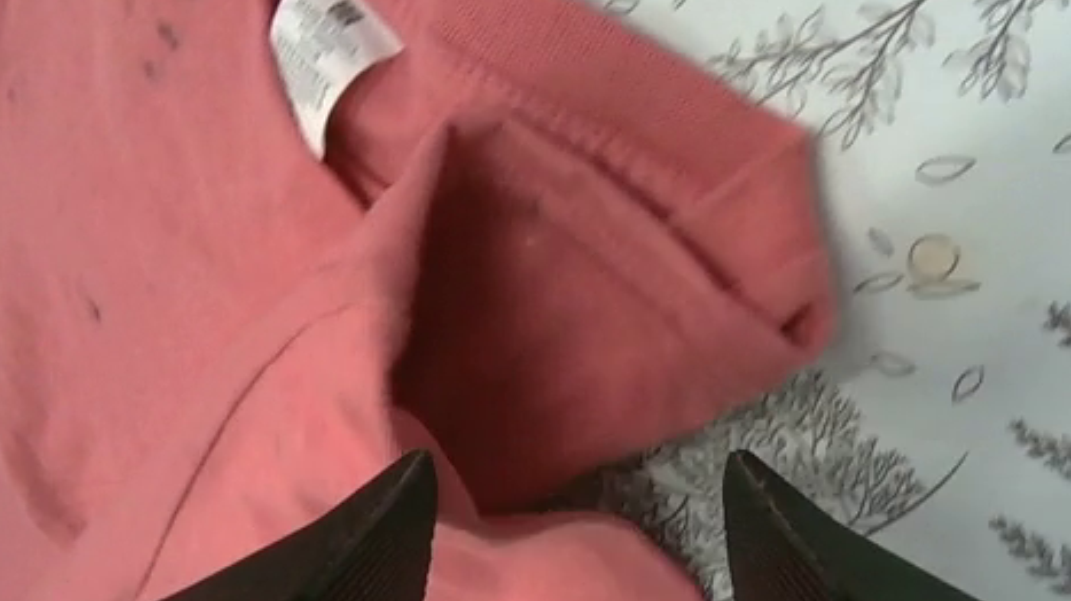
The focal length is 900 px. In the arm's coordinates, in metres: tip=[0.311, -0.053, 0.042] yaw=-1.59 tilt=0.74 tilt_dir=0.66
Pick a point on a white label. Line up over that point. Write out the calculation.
White label: pixel (326, 35)
Spot straight below the gripper: (652, 417)
Gap right in the picture ≈ -0.070 m
Gap up in the picture ≈ 0.070 m
Picture right, in the arm's axes = (cos(yaw), sin(yaw)) = (cos(-1.59), sin(-1.59)) = (-0.019, -1.000)
Picture up, in the arm's axes = (-sin(yaw), cos(yaw)) = (1.000, -0.019)
Move = gap right × picture right + gap up × picture up = -0.070 × (-0.019, -1.000) + 0.070 × (1.000, -0.019) = (0.071, 0.069) m
Target = tip + move = (0.311, -0.053) + (0.071, 0.069) = (0.382, 0.016) m
Length of the move = √(0.071² + 0.069²) = 0.099 m
Lined up before moving (within 0.02 m)? 0.099 ≥ 0.02, so no
